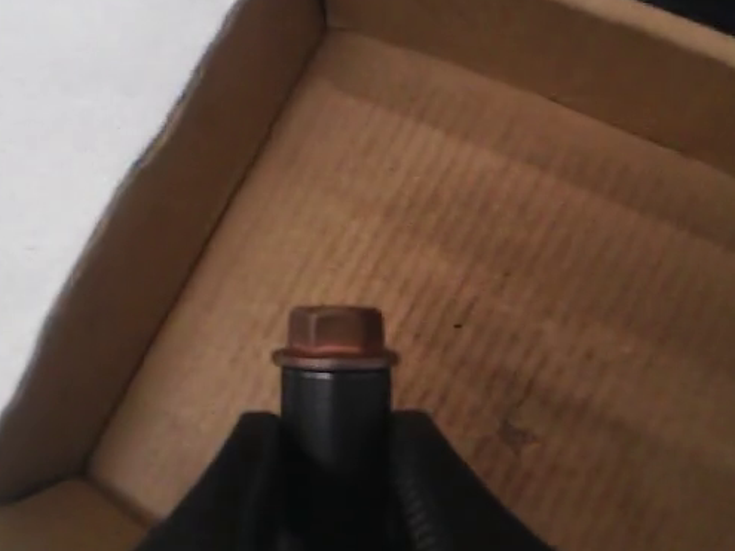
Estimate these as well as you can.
The actual distance between the cardboard box at (158, 223) and the spot at (562, 73) is close to 10.0 cm.
The distance between the lens and the cardboard box at (158, 223) is 17.0 cm.
The z-distance from the camera to the spot at (189, 444) is 18.2 cm.
Measured point to point, the spot at (391, 241) and the spot at (242, 30) are 6.2 cm apart.
In this image, the depth of the spot at (484, 251) is roughly 18.2 cm.
The 3D distance between the spot at (189, 444) and the spot at (27, 141) comes to 9.5 cm.
